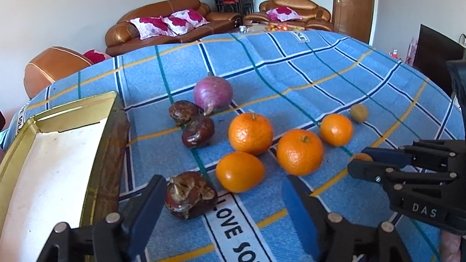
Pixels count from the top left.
If the robot picked up the gold tin tray at x=102, y=189, it would carry it to the purple onion by moving it to the right in the frame.
the purple onion is the destination; in depth from the camera, the gold tin tray at x=102, y=189 goes farther
In this shot, the vertical image direction of the gold tin tray at x=102, y=189 with respect to the purple onion is down.
